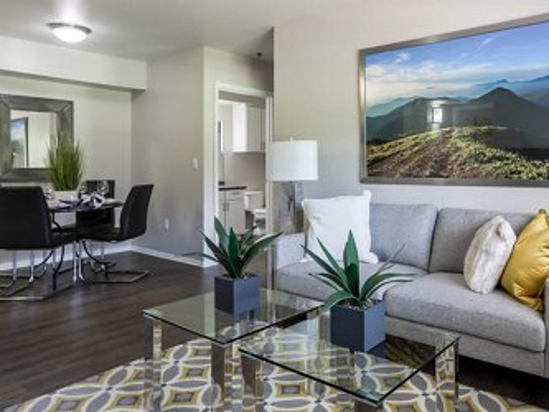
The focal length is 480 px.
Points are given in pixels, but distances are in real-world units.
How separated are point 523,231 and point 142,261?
428cm

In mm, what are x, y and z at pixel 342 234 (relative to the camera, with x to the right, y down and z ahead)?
(431, 181, 2997)

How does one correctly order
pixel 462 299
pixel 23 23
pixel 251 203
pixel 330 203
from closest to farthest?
pixel 462 299 < pixel 330 203 < pixel 23 23 < pixel 251 203

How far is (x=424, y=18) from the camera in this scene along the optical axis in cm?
312

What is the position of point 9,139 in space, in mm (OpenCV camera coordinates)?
(-2634, -676, 5345)

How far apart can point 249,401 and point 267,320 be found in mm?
345

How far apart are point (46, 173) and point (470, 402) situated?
4.96 m

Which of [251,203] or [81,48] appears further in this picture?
[251,203]

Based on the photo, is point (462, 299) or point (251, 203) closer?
point (462, 299)

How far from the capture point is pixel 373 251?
3.09 m

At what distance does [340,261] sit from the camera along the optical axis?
287 cm

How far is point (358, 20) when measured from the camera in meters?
3.55

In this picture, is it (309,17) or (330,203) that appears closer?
(330,203)

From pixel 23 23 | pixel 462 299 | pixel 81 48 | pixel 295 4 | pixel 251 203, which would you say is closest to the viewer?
pixel 462 299

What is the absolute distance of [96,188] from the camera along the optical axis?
5219 millimetres

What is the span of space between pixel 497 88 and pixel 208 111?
3102mm

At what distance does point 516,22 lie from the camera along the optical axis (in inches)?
104

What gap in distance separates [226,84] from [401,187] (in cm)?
266

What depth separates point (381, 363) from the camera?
5.04ft

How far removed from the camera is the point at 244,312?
2153 mm

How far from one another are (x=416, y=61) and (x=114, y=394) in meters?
2.62

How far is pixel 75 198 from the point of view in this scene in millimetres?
4727

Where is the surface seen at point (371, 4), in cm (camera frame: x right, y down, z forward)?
(72, -148, 346)
